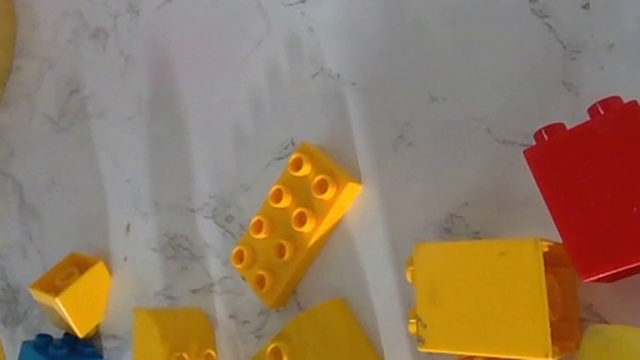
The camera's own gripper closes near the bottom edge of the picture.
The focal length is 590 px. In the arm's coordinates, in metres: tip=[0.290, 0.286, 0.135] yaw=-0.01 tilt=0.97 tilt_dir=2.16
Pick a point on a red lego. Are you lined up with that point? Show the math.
Red lego: pixel (621, 190)
Spot straight below the gripper: (499, 341)
Error right in the picture ≈ 0.036 m
Error up in the picture ≈ 0.036 m
Picture right, in the arm's axes = (cos(yaw), sin(yaw)) = (cos(-0.01), sin(-0.01)) = (1.000, -0.010)
Picture up, in the arm's axes = (-sin(yaw), cos(yaw)) = (0.010, 1.000)
Move = error right × picture right + error up × picture up = 0.036 × (1.000, -0.010) + 0.036 × (0.010, 1.000) = (0.036, 0.036) m
New position = tip + move = (0.290, 0.286) + (0.036, 0.036) = (0.326, 0.322) m
Length of the move = √(0.036² + 0.036²) = 0.051 m
Lined up (within 0.02 m)? 0.051 ≥ 0.02, so no
